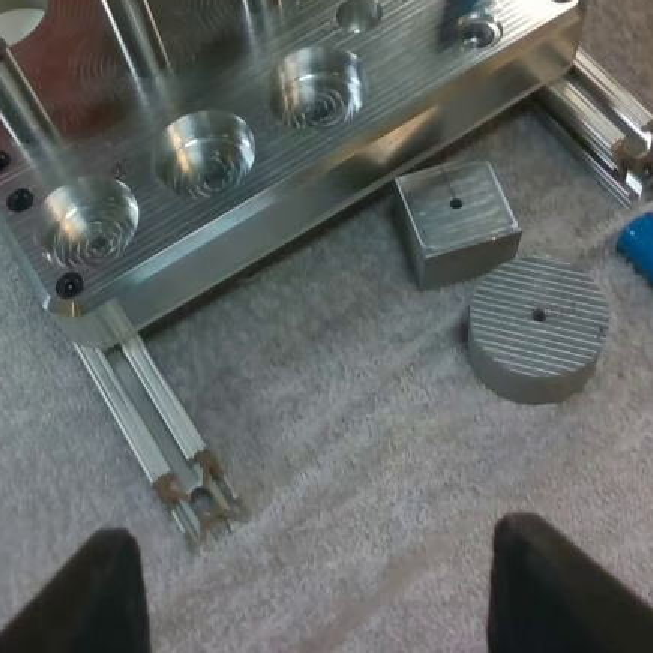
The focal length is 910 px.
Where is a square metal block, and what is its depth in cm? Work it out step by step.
Location: (460, 224)
Endpoints: (404, 236), (509, 206)
Span in pixels = √((509 - 404)² + (236 - 206)²) = 109 px
Actual span ≈ 4.2 cm
Depth = focal length × actual span / span in pixels = 910 × 4.2 / 109 = 35.1 cm
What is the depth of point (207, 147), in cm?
36.0
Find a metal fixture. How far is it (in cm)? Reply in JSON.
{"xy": [593, 113], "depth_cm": 37.6}
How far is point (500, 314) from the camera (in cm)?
33.7
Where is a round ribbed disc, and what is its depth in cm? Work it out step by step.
Location: (539, 311)
Endpoints: (538, 258), (538, 403)
Span in pixels = 403 - 258 = 145 px
Actual span ≈ 5.4 cm
Depth = focal length × actual span / span in pixels = 910 × 5.4 / 145 = 33.9 cm
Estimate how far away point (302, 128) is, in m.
0.35
